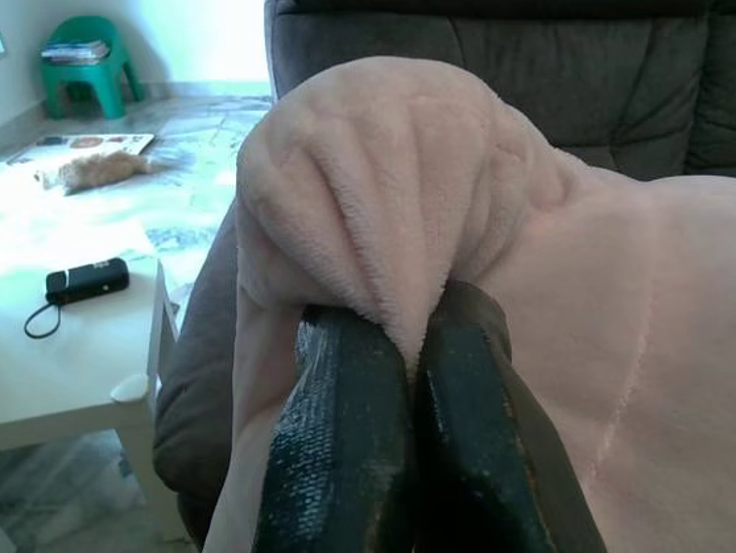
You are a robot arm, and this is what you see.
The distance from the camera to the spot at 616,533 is 0.088m.
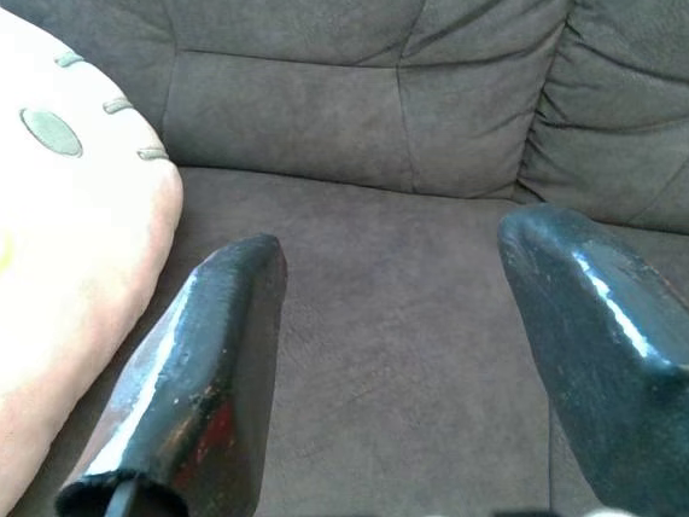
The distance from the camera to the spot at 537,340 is 0.086m.
